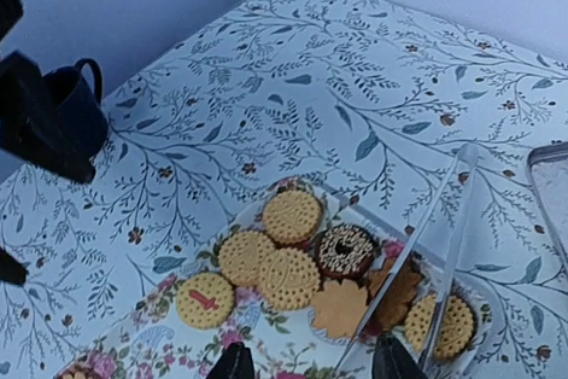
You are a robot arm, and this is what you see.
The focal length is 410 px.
1. Which direction, left or right, do you sweep the dark blue cup to get it farther from the gripper, as the camera sees it?
left
2. Is the dark blue cup lost if only the right half of the frame is kept?
yes
3. The square metal tray seen at 549,155 lands on which side, right or left, if the image is flipped side-to-side?
left
